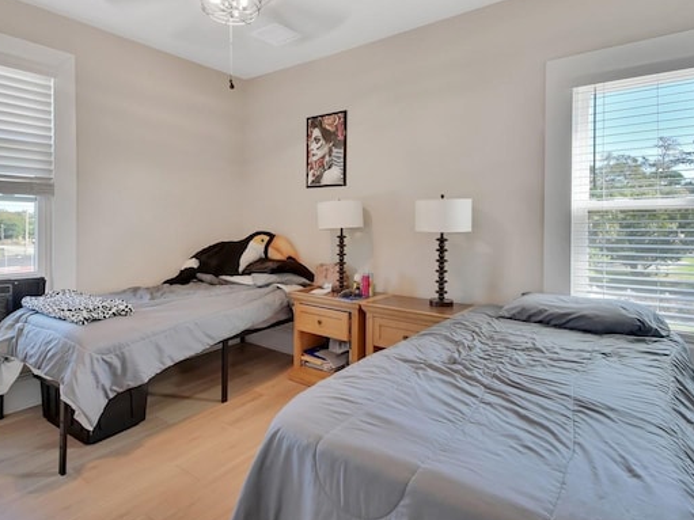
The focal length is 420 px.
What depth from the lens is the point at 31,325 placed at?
2.22m

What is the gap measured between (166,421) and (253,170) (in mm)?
2416

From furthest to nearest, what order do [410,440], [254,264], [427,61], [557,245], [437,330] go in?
1. [254,264]
2. [427,61]
3. [557,245]
4. [437,330]
5. [410,440]

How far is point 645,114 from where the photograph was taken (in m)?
2.28

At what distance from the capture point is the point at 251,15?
2260 mm

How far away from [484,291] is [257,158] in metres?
2.46

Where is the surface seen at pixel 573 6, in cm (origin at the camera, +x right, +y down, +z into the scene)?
(130, -147, 244)

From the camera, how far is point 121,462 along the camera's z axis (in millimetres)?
2088

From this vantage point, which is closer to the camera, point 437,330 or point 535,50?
point 437,330

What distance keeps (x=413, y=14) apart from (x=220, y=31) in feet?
4.53

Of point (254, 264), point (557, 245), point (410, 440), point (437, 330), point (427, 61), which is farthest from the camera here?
point (254, 264)

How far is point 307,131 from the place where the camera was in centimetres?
363

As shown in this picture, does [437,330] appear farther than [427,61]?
No

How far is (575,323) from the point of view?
1996mm

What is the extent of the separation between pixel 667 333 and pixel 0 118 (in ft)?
12.4

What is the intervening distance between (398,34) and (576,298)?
2.20 meters

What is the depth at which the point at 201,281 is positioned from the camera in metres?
3.52

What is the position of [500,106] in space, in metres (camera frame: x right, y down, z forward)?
(0.98, -0.98, 2.70)

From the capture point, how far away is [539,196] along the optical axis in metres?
2.58

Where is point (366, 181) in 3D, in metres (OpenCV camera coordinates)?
(0.15, -0.63, 3.32)

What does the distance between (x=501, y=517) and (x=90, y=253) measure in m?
3.09

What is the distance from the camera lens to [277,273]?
342 cm
